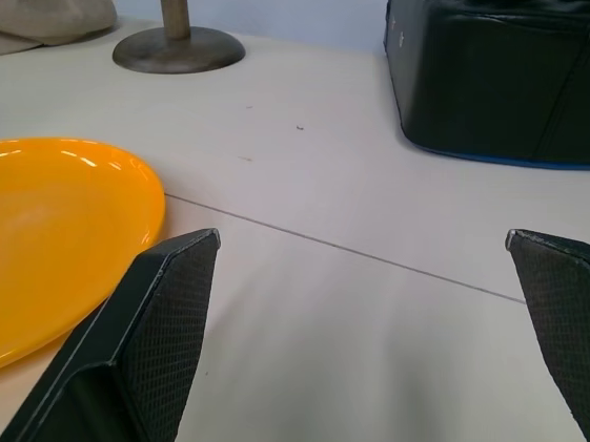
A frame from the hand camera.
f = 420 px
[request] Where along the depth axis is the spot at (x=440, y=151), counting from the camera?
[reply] I'd estimate 13.5 in.
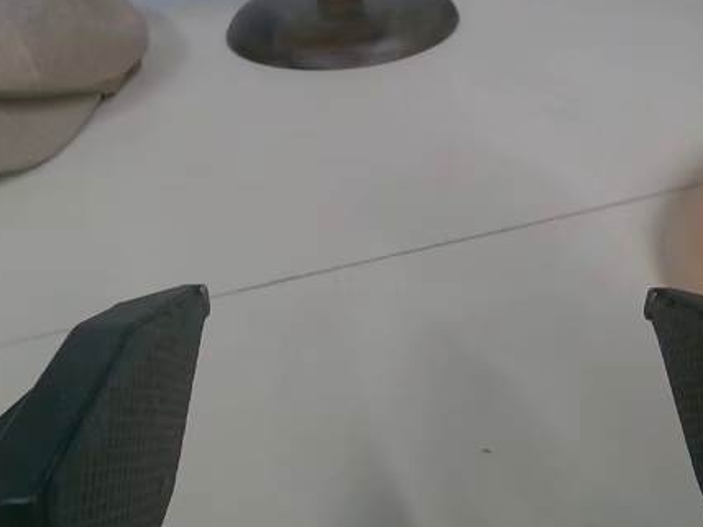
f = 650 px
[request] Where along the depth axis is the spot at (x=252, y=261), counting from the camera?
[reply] I'd estimate 10.2 in.
